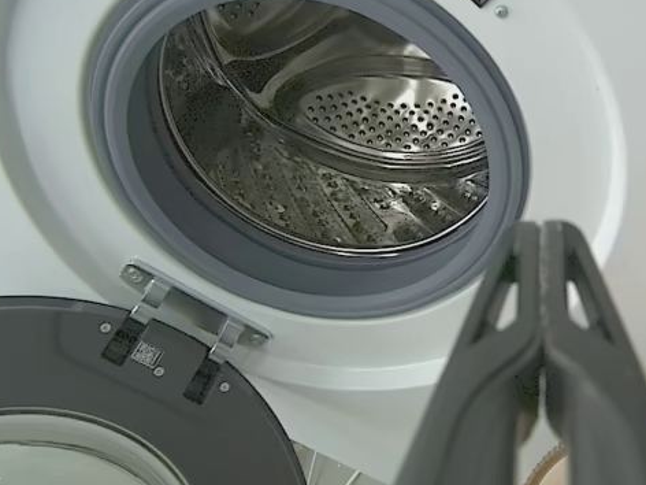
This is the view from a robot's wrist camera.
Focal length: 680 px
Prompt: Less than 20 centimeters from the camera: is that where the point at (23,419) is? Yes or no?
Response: no

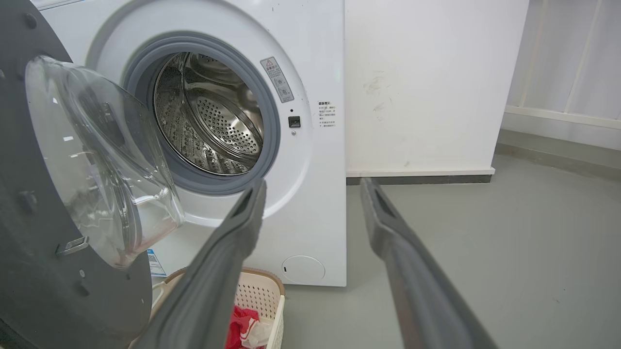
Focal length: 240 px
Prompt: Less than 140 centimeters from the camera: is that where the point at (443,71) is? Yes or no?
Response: yes

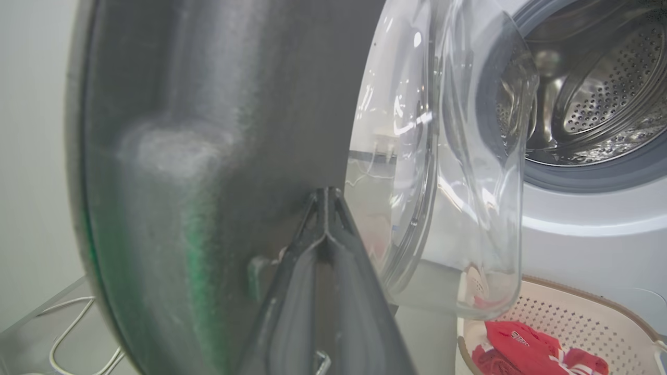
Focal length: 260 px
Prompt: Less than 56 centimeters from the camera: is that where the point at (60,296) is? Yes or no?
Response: no

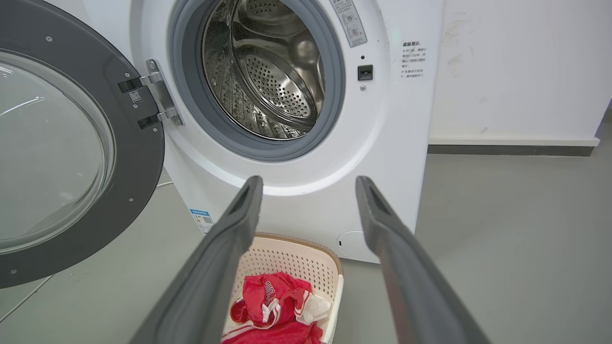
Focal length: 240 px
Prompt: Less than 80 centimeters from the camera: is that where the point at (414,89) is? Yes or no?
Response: yes

